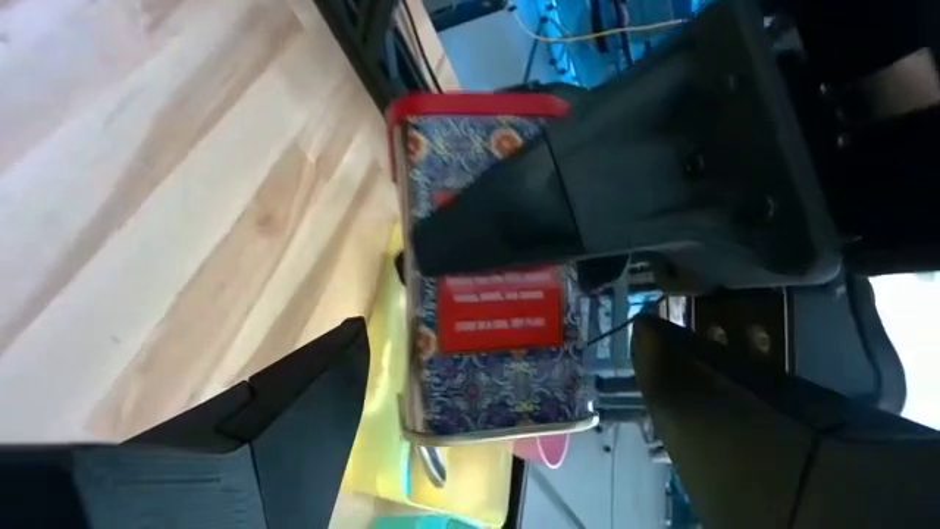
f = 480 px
Estimate the camera's range to the tin at column 492, row 287.
[A] 4 inches
[B] 9 inches
Answer: A
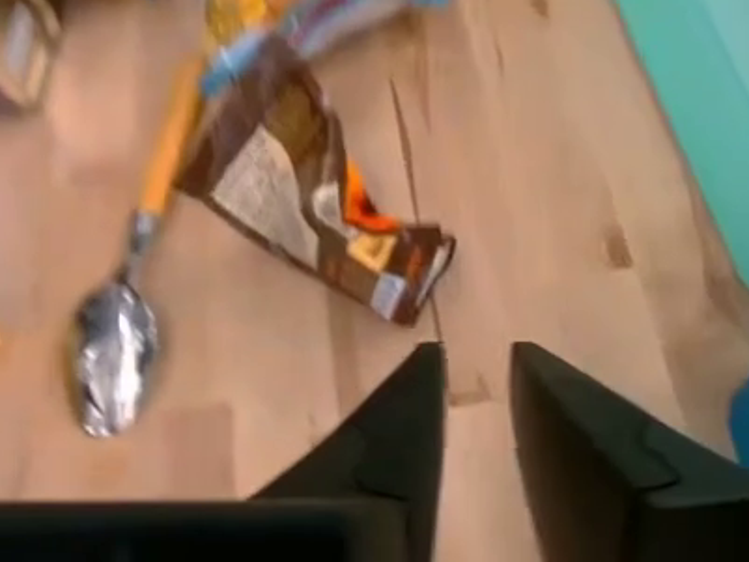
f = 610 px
Estimate the camera's range to the brown snack bag at column 310, row 211.
[A] 3 inches
[B] 9 inches
[C] 6 inches
[D] 2 inches
Answer: B
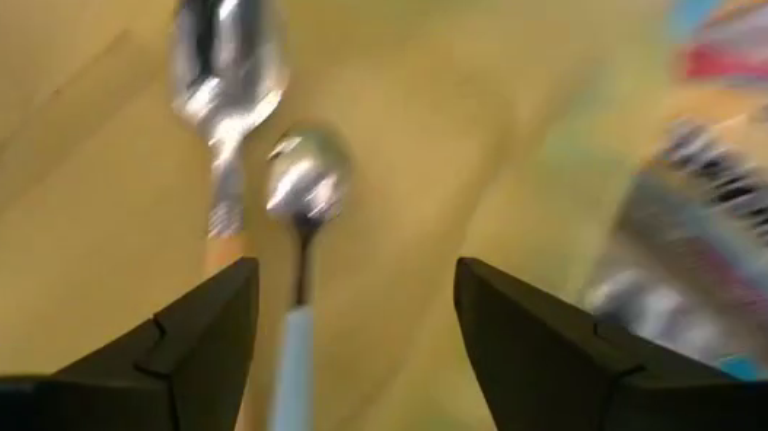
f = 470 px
Estimate the camera's range to the yellow tray at column 22, row 190.
[A] 3 inches
[B] 14 inches
[C] 2 inches
[D] 7 inches
Answer: D
